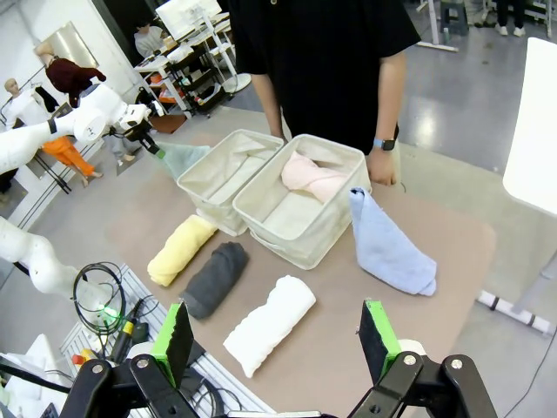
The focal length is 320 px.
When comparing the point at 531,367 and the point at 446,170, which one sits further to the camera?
the point at 446,170

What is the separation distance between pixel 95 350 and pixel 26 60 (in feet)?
12.411

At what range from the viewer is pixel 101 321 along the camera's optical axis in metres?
0.954

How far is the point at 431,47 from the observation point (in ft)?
9.140

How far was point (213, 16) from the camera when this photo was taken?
3.055 metres

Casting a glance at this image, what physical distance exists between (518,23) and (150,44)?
14.320ft

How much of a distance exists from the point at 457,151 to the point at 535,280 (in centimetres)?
120.7

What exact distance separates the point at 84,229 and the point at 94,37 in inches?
100.59

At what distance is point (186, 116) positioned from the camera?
3330 mm

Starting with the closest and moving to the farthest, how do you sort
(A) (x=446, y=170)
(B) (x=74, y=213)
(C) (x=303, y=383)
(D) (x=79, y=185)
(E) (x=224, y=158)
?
(C) (x=303, y=383)
(E) (x=224, y=158)
(A) (x=446, y=170)
(B) (x=74, y=213)
(D) (x=79, y=185)

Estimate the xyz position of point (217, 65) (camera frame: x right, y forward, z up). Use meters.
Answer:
(-0.676, 3.189, 1.639)

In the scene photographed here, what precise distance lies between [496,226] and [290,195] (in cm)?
137.0

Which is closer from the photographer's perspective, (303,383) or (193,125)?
(303,383)

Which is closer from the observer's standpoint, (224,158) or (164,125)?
(224,158)

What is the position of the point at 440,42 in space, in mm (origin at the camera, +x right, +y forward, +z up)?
(1767, 2780, 1878)

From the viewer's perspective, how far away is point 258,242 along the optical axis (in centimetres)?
83.2

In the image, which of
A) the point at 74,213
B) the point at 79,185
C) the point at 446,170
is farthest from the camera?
the point at 79,185

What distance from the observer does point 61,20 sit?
9.050ft

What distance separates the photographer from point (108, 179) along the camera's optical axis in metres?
3.228

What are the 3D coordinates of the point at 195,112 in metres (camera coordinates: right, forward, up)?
(-0.929, 3.340, 1.137)

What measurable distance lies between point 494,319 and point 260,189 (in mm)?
1346

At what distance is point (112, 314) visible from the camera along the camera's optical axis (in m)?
0.999

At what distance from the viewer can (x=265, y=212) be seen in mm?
851
